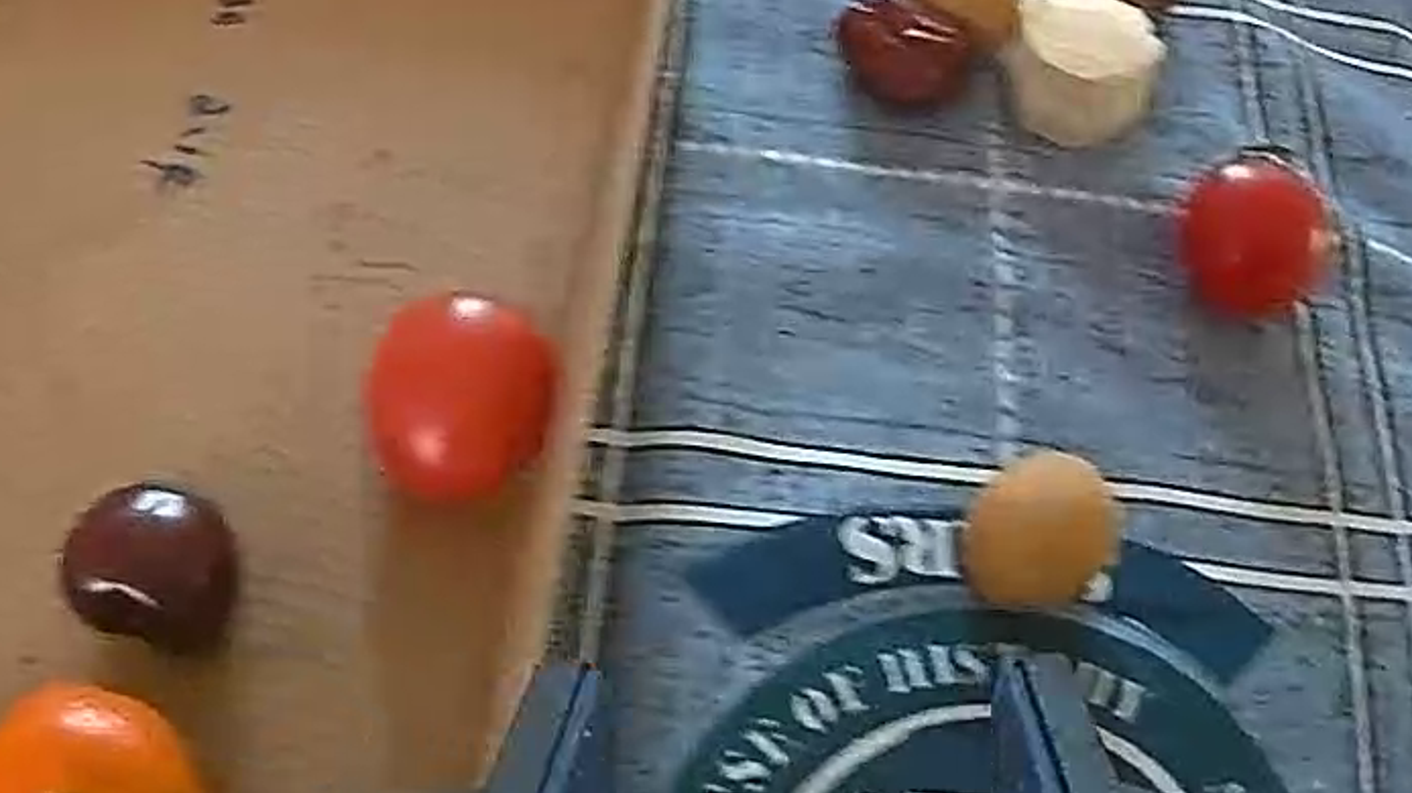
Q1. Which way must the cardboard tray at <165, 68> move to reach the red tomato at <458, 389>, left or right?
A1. right

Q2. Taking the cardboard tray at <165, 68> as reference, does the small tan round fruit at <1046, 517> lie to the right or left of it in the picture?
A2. right

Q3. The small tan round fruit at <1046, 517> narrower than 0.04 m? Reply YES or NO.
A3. YES

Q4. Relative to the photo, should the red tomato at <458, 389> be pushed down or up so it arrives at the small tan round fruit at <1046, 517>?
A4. down

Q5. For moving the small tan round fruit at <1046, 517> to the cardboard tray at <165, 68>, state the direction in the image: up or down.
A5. up

